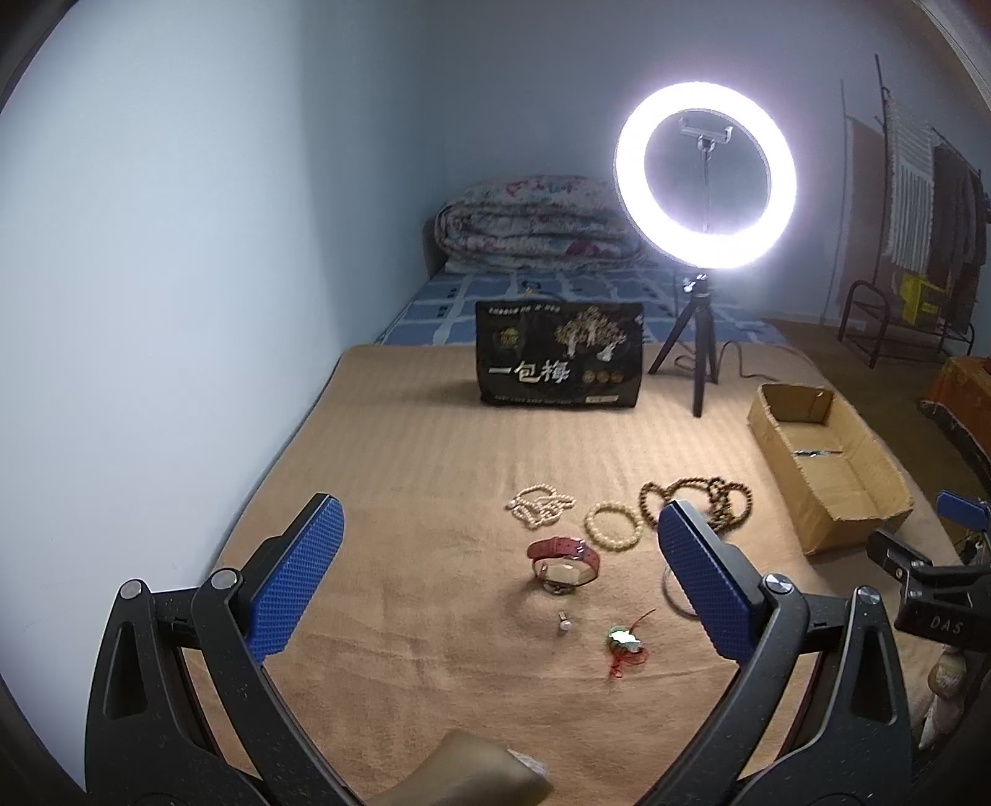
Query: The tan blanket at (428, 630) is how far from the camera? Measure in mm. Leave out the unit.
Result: 275
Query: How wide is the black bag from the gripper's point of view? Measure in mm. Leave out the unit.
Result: 144
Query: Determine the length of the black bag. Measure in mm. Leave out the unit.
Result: 232
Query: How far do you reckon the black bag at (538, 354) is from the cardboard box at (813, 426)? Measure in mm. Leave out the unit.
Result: 456
